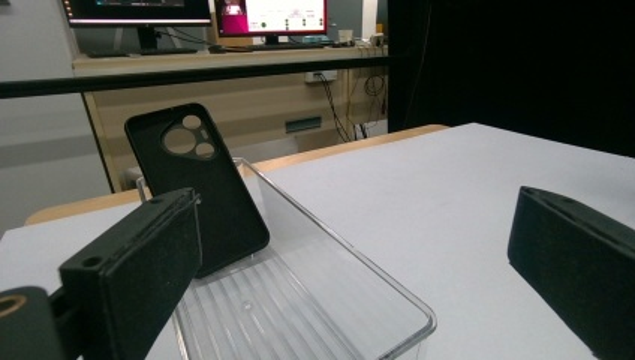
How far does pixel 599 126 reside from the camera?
3.640 feet

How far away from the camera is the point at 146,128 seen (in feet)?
1.014

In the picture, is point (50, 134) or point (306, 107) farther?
point (306, 107)

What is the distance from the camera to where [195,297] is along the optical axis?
0.255 m

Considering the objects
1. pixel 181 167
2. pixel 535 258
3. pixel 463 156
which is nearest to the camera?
pixel 535 258

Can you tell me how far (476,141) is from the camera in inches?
23.52

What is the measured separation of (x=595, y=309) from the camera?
67mm

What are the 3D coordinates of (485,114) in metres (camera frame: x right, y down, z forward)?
(0.799, -0.310, 1.541)

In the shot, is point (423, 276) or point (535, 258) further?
point (423, 276)

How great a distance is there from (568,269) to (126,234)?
0.314 feet

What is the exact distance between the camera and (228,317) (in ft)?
0.776

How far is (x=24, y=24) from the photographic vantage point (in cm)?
101.6

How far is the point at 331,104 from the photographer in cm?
177.2

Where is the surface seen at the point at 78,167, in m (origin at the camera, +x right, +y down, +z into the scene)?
(-0.914, -0.048, 1.228)

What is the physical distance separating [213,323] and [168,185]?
12.9 cm

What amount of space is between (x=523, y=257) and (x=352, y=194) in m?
0.333

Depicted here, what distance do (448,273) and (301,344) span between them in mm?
141

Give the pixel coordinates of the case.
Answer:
[198,183]
